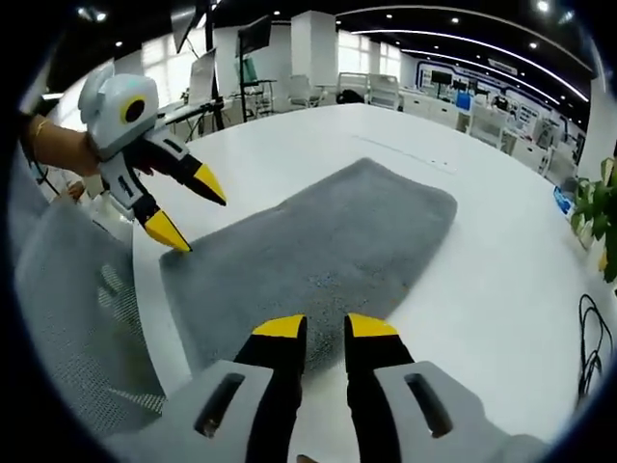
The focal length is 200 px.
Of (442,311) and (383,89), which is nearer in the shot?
(442,311)

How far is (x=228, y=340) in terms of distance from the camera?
139 mm

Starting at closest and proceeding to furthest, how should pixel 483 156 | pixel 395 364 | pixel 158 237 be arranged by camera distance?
pixel 395 364 → pixel 158 237 → pixel 483 156

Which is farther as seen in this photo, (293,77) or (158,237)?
(293,77)

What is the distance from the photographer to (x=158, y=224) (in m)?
0.143

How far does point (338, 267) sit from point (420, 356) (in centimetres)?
11.9

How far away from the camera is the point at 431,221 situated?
254mm

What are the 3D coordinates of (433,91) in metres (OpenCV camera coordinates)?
(3.156, -3.699, 4.114)

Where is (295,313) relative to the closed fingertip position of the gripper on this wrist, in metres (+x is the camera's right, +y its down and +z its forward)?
(-0.032, 0.021, 0.036)

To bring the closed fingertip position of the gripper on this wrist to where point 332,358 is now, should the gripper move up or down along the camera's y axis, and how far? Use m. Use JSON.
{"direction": "down", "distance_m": 0.050}

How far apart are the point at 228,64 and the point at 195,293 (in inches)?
192.12

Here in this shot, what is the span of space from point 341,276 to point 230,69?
4831mm

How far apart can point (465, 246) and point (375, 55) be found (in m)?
6.737

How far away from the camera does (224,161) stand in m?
0.422

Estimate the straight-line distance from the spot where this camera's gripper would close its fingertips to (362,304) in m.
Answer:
0.054

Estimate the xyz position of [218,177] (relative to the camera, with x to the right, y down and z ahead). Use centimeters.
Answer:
(-20.0, -9.4, 36.2)

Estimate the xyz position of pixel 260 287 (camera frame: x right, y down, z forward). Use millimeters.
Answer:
(-56, 60, 183)

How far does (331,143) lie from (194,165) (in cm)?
36.1

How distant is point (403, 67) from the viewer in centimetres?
472.6

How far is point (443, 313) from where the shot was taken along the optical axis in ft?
0.514

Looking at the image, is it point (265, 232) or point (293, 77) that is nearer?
point (265, 232)

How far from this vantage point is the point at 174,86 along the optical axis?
2.608 m

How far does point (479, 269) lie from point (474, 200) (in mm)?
175

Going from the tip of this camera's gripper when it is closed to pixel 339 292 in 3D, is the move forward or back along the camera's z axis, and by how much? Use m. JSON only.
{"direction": "forward", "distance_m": 0.053}

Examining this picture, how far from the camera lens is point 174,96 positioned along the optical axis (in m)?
2.762

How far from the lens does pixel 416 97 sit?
2.117 m

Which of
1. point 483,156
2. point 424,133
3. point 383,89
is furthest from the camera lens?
point 383,89
